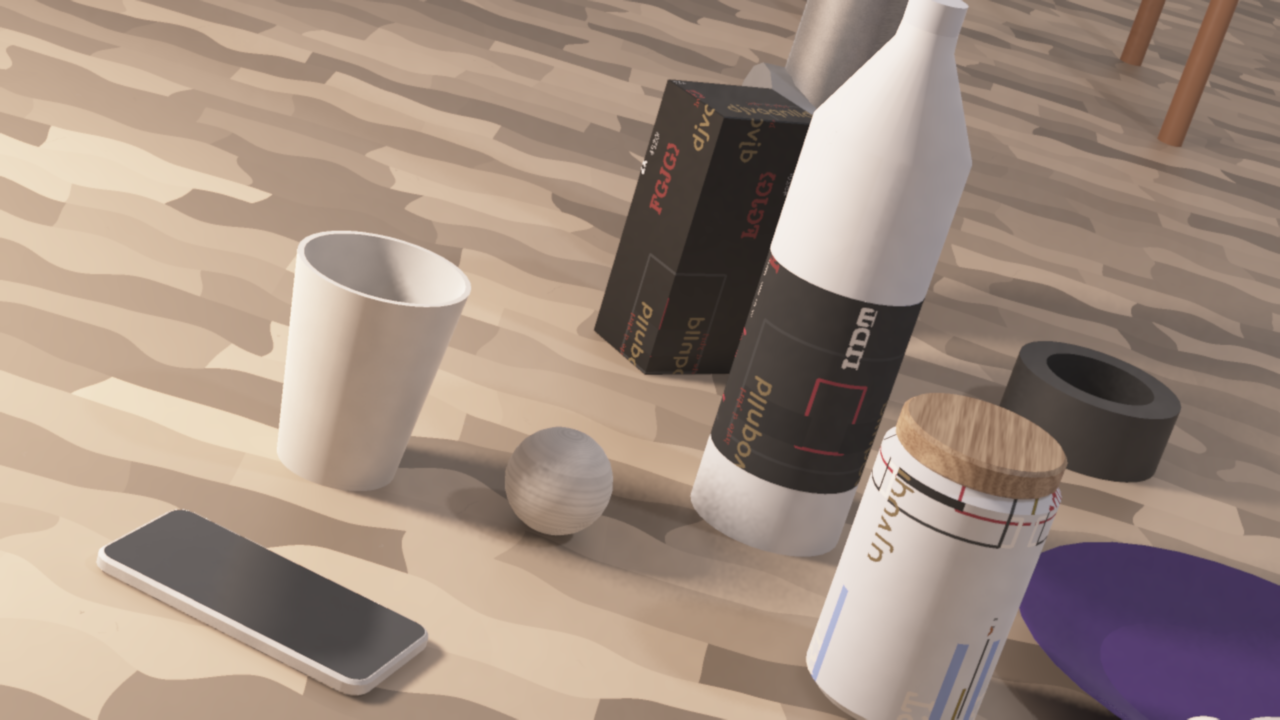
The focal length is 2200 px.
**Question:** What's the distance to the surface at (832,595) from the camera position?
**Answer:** Approximately 108.1 cm.

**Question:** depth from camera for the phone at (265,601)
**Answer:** Approximately 100.4 cm.

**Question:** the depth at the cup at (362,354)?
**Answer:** Approximately 110.0 cm.

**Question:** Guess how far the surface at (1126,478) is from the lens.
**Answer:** Approximately 145.6 cm.

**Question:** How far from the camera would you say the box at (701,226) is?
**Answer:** Approximately 136.2 cm.

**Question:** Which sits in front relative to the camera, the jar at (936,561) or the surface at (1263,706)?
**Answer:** The jar at (936,561).

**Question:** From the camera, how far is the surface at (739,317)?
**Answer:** Approximately 141.7 cm.

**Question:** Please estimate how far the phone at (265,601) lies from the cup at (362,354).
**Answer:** Approximately 15.2 cm.

